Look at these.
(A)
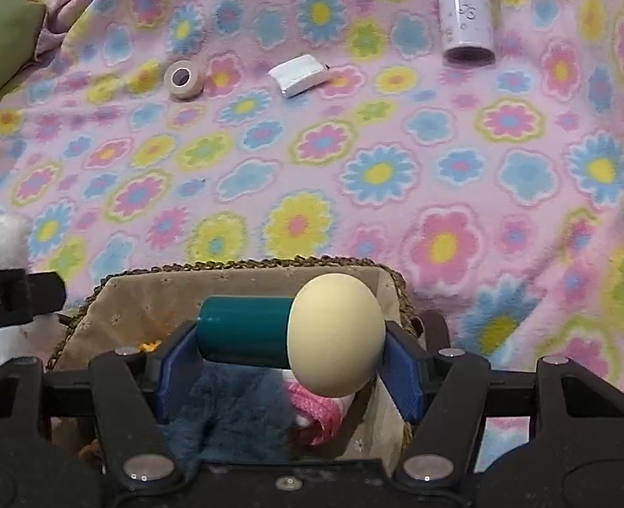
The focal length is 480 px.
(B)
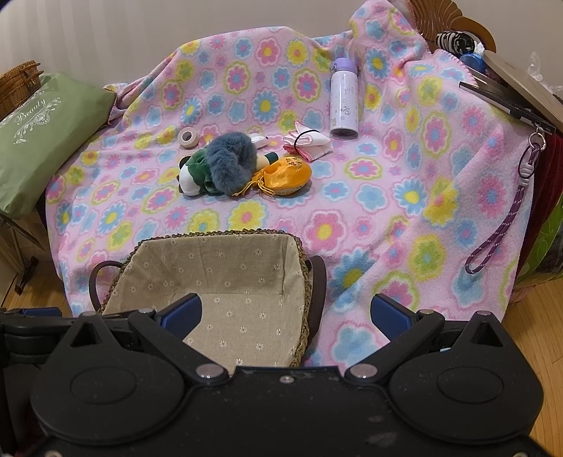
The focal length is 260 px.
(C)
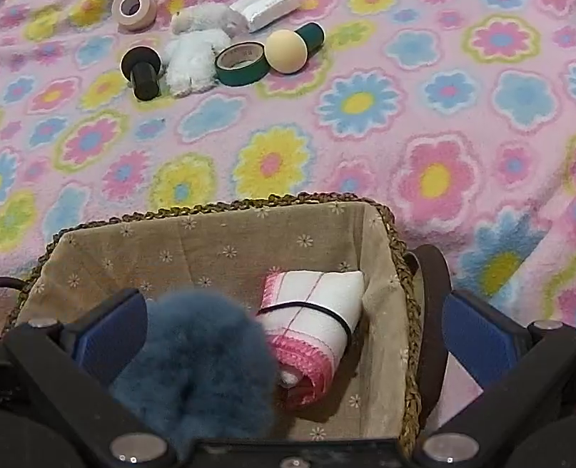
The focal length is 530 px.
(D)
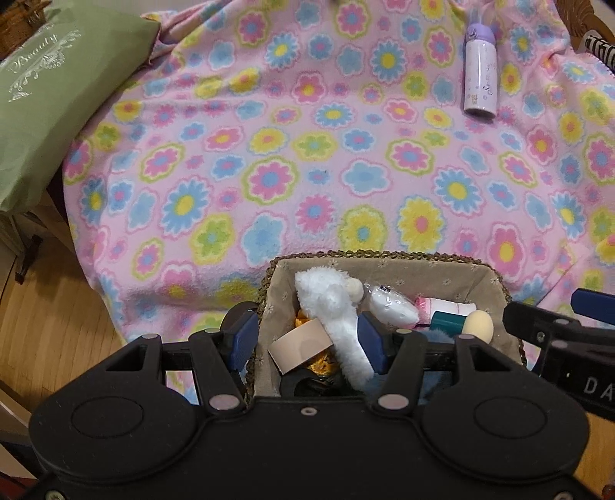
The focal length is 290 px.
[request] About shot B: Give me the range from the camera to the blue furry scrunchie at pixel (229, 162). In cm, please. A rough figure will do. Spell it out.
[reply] Thirty-six centimetres.
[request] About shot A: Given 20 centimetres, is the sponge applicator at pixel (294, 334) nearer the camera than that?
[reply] Yes.
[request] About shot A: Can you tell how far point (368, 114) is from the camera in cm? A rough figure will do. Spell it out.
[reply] Forty-seven centimetres.
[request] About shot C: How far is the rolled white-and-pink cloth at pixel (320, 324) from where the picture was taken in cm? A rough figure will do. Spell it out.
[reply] Twenty-nine centimetres.
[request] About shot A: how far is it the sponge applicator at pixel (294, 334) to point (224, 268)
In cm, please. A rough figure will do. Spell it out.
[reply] Twenty-three centimetres.
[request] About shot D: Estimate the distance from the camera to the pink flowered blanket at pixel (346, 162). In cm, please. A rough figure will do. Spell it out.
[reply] Thirty-five centimetres.
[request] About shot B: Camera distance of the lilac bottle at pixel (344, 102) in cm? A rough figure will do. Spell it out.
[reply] Fifty-one centimetres.
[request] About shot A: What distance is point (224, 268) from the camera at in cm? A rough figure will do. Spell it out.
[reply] Thirty-five centimetres.
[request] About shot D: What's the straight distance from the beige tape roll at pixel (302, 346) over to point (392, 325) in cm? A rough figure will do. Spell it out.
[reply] Nine centimetres.
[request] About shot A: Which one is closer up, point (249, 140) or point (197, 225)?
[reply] Point (197, 225).
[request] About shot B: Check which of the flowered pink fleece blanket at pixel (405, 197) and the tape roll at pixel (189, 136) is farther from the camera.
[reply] The tape roll.
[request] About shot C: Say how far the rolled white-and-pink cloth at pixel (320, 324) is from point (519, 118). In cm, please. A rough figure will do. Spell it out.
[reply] Nineteen centimetres.
